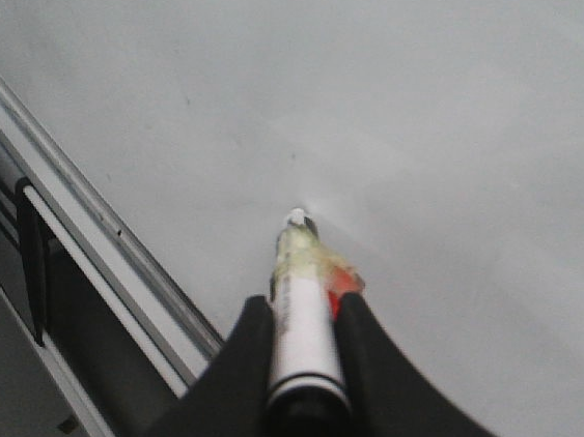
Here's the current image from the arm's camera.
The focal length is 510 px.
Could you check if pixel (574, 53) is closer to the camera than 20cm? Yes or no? yes
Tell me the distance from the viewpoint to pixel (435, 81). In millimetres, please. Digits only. 152
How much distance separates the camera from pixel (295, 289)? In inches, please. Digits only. 4.5
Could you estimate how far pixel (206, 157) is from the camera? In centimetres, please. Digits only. 25.2
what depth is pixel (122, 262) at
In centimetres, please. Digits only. 39.0
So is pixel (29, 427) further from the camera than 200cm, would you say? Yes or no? no
